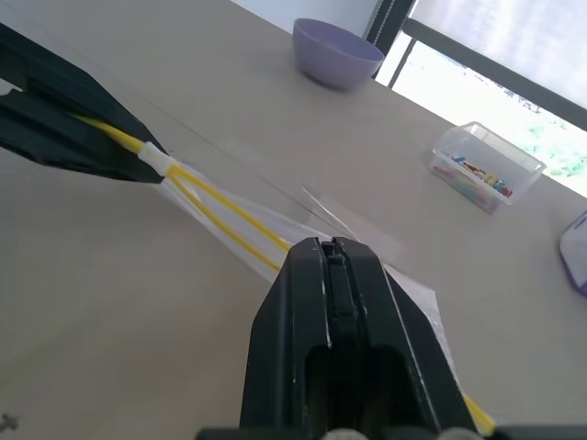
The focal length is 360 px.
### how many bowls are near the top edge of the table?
There is one bowl there.

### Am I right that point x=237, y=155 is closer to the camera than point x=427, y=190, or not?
Yes

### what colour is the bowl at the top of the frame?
The bowl is purple.

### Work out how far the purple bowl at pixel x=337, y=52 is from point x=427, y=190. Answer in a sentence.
Taking depth into account, the purple bowl at pixel x=337, y=52 and point x=427, y=190 are 20.8 cm apart.

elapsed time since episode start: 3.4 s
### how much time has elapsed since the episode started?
3.4 s

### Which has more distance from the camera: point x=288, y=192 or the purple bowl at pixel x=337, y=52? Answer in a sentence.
Measured from the camera, the farther of the purple bowl at pixel x=337, y=52 and point x=288, y=192 is the purple bowl at pixel x=337, y=52.

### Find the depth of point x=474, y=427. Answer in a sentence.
Point x=474, y=427 lies at roughly 5.2 cm from the camera.

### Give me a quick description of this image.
A wrist-camera view of black gripper fingers over a greyish table, with clear plastic and a yellow cord-like item between them, plus a bowl and a clear container of small colourful items near a bright window.

